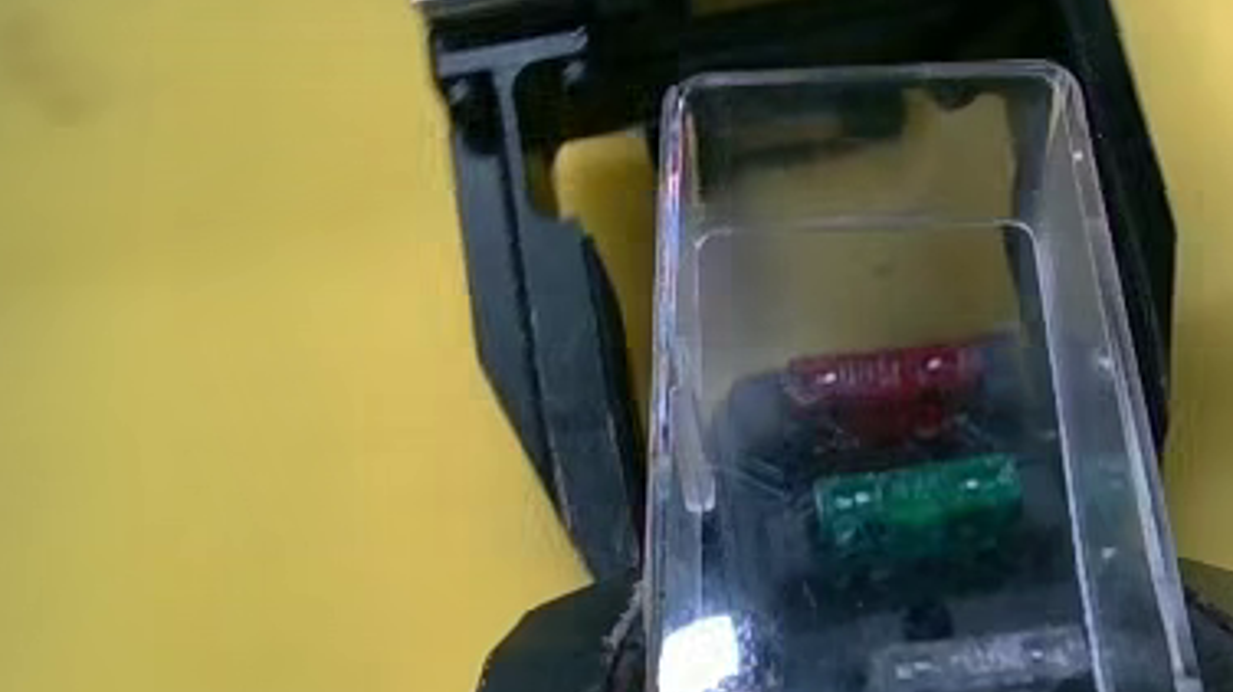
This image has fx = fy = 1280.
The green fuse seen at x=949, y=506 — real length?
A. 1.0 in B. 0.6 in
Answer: B
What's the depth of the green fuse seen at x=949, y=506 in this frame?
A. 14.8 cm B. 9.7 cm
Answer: B
